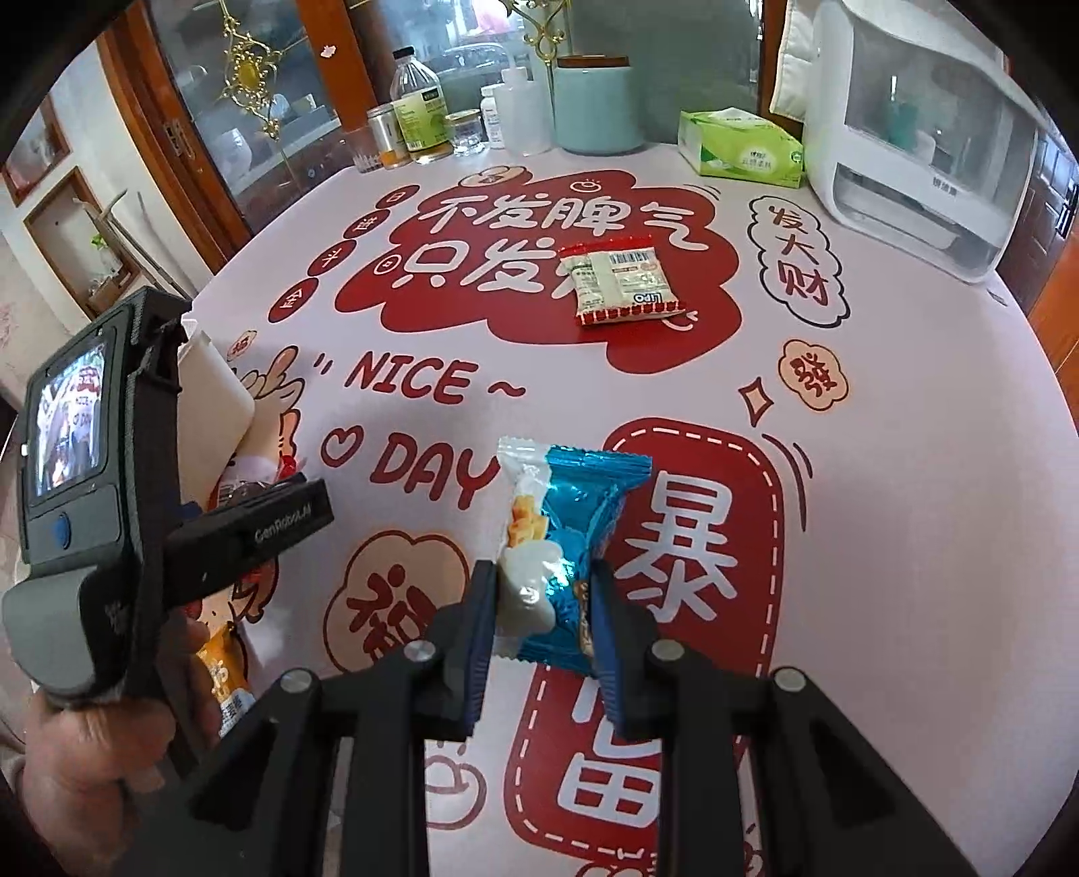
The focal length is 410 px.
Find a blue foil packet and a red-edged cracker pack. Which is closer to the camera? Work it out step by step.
Blue foil packet: at (567, 506), depth ≈ 11.5 cm
Red-edged cracker pack: at (620, 281), depth ≈ 24.0 cm
Compare the depths: 11.5 < 24.0
Answer: blue foil packet
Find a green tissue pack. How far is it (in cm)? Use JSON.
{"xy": [736, 144], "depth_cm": 30.4}
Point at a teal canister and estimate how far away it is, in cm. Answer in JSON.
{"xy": [597, 120], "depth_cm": 35.7}
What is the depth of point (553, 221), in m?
0.318
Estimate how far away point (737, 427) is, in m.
0.197
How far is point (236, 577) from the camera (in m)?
0.102
